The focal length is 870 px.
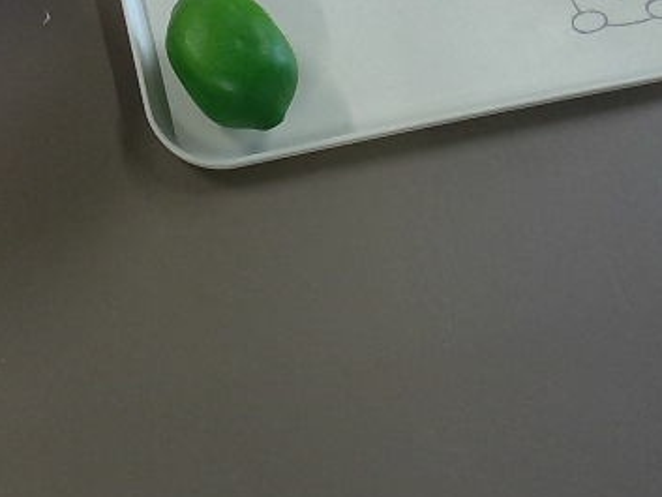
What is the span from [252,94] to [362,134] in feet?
0.197

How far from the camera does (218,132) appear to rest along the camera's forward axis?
39.8cm

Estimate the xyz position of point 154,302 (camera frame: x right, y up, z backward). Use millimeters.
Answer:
(-76, -24, -375)

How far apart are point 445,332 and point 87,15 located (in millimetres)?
224

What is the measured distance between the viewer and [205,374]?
1.214 feet

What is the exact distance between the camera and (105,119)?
0.395 meters

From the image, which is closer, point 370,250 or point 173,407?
point 173,407

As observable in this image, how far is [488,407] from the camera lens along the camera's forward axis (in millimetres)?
385

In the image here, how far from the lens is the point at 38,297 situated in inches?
14.48

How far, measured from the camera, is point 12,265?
370 millimetres

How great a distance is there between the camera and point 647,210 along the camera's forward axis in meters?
0.423

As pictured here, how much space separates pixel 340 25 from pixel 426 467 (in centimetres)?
21.0

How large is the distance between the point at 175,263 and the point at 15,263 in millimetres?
69

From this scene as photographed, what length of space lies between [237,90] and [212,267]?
0.078 metres

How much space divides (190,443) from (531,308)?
16.2cm

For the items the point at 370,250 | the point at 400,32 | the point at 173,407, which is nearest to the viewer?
the point at 173,407

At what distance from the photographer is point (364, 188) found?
40.4 cm

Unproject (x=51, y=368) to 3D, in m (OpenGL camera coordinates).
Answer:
(-0.117, -0.050, -0.361)

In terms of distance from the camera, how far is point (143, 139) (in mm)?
395

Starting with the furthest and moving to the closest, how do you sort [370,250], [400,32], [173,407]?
[400,32]
[370,250]
[173,407]

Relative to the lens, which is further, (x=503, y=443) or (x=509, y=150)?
(x=509, y=150)

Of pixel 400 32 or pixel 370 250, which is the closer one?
pixel 370 250

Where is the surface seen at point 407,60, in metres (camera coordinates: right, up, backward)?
(0.037, 0.091, -0.424)
